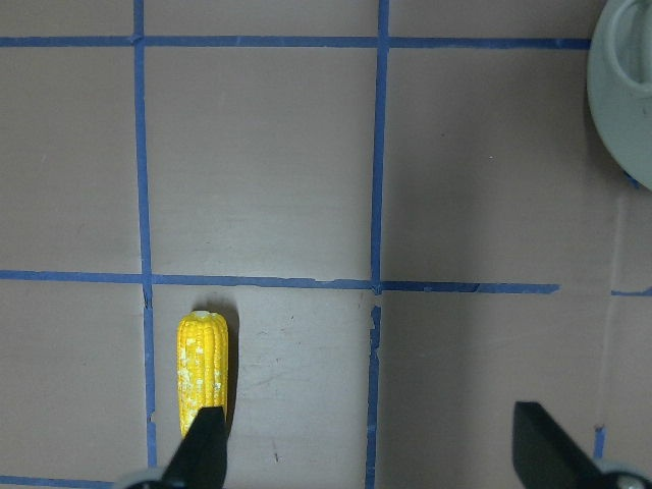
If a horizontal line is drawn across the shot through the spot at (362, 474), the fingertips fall above it.
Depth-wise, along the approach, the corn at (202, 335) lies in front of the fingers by 286 mm.
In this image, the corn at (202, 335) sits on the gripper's left.
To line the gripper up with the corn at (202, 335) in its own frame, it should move 136 mm to the left and 61 mm down.
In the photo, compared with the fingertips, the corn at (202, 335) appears higher.
